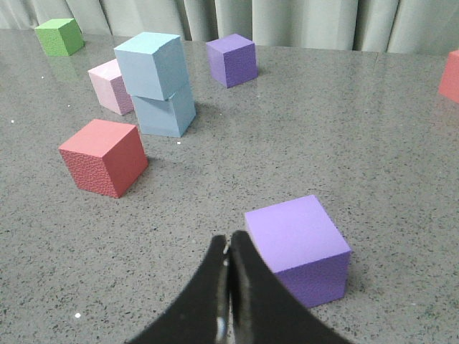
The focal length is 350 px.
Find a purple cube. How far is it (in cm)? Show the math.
Location: (297, 246)
Edges: (274, 205), (338, 299)
Size in the image = sqrt((338 - 274)^2 + (299 - 205)^2) = 114 px
True size: about 8.9 cm
Distance from the camera = focal length * true size / size in the image = 350 * 8.9 / 114 = 27.3 cm
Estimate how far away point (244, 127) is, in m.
0.489
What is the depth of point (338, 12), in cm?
62.6
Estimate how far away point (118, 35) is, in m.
0.849
